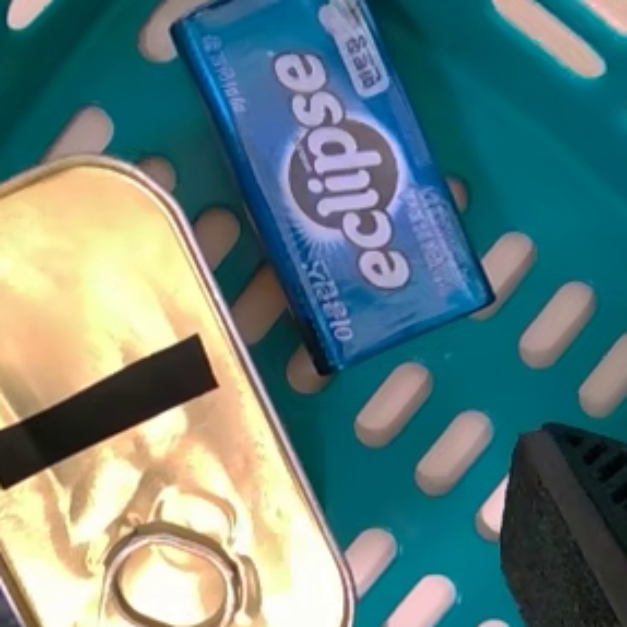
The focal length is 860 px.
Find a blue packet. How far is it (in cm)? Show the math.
Pixel: (339, 180)
Endpoints: (244, 198), (415, 124)
Size in the image = √((415 − 244)² + (198 − 124)²) = 186 px
Physical size ≈ 3.6 cm
Distance = focal length × physical size ÷ size in the image = 860 × 3.6 ÷ 186 = 16.6 cm
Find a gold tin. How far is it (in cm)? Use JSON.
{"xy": [164, 558], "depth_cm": 14.8}
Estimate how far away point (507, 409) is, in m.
0.196
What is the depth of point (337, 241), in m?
0.168
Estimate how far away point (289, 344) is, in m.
0.193
